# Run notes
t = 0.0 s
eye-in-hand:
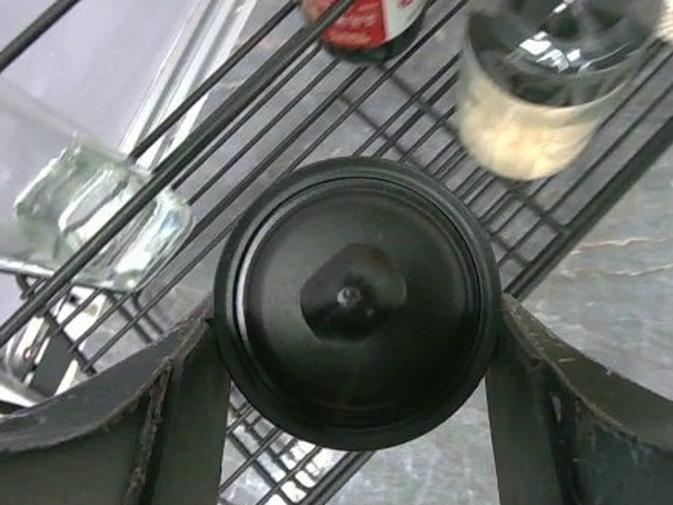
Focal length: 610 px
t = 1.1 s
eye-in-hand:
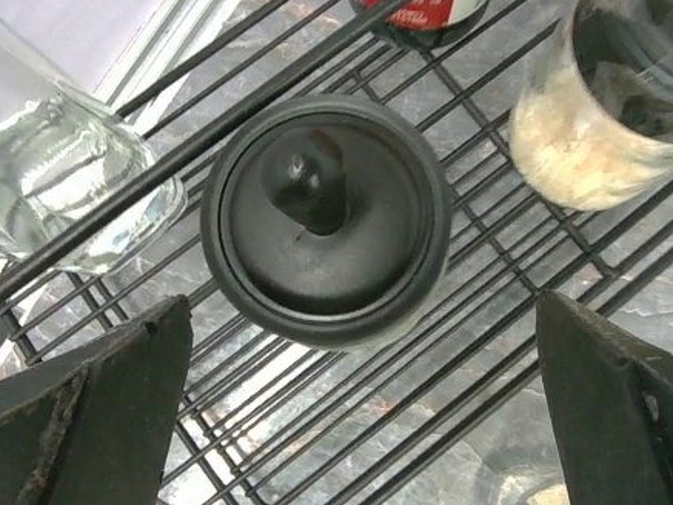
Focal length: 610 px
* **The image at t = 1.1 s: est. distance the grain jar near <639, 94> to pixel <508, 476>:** 287 millimetres.
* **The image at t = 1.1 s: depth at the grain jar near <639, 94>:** 151 millimetres.
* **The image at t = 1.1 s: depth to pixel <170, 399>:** 136 millimetres.
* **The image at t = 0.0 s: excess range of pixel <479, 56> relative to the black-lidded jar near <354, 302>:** 80 millimetres.
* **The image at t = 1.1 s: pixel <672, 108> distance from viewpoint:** 148 millimetres.
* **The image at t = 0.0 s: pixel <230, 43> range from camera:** 493 millimetres.
